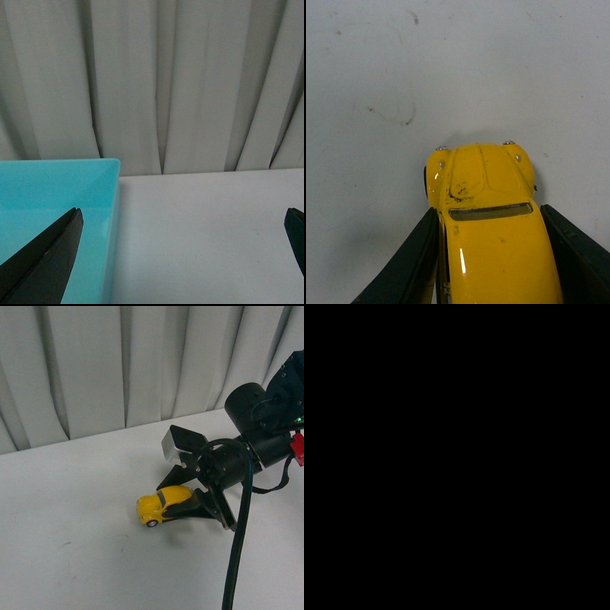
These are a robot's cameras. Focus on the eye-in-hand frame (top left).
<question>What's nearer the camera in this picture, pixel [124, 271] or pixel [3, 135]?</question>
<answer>Pixel [124, 271].</answer>
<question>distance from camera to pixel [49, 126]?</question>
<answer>~46.5 centimeters.</answer>
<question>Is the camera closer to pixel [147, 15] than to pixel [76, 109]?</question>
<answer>Yes.</answer>
